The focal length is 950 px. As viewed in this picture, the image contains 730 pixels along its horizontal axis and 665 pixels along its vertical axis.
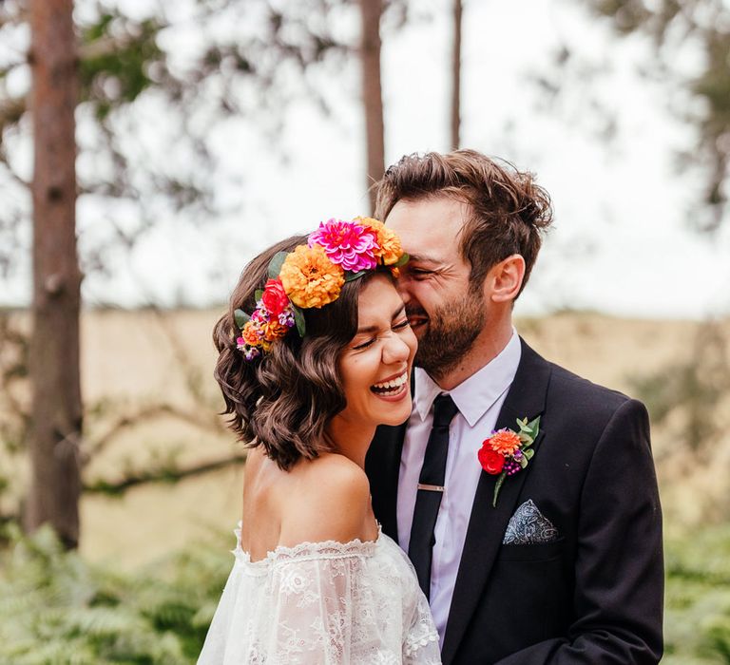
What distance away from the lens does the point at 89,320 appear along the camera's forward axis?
1480cm

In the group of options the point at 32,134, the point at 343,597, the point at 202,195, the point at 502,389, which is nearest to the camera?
the point at 343,597

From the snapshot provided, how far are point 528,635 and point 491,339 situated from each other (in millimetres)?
869

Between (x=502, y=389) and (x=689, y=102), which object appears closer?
(x=502, y=389)

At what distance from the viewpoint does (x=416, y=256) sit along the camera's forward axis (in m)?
2.80

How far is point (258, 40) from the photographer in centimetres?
788

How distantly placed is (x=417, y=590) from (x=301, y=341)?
762 mm

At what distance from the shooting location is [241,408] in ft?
8.75

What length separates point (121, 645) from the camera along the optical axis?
5.31 m

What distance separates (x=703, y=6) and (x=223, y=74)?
4.53 metres

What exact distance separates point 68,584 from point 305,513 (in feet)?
13.7

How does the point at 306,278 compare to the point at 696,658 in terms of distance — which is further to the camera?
the point at 696,658

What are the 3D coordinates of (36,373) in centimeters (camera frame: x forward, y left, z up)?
(689, 239, -30)

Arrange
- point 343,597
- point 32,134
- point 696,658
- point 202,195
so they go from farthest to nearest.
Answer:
1. point 202,195
2. point 32,134
3. point 696,658
4. point 343,597

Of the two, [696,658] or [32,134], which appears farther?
[32,134]

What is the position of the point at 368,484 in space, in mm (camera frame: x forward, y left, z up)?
(2479, -9, -399)

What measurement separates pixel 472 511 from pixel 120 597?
4.14 m

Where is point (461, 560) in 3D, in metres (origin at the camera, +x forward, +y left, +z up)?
(2.65, -0.27, -0.64)

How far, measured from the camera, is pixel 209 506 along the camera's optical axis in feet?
30.9

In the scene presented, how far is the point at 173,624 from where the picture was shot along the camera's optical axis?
19.0ft

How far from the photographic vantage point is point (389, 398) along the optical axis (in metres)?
2.55

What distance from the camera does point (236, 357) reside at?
2686mm

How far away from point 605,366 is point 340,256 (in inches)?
319
